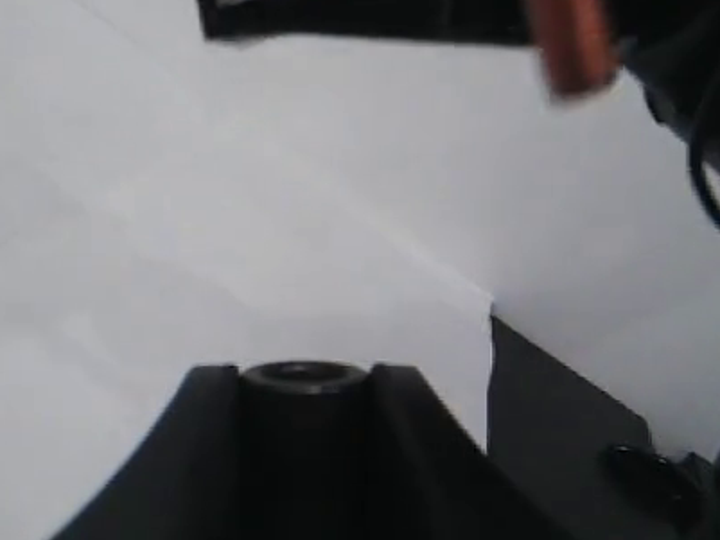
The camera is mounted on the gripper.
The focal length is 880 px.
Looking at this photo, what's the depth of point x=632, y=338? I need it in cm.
About 70.6 centimetres
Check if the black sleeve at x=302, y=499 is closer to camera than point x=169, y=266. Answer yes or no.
Yes
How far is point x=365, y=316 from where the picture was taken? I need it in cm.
About 57.6 centimetres
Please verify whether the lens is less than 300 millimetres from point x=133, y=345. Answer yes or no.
No
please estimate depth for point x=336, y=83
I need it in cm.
About 68.5 centimetres
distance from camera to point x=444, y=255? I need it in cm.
About 72.2 centimetres
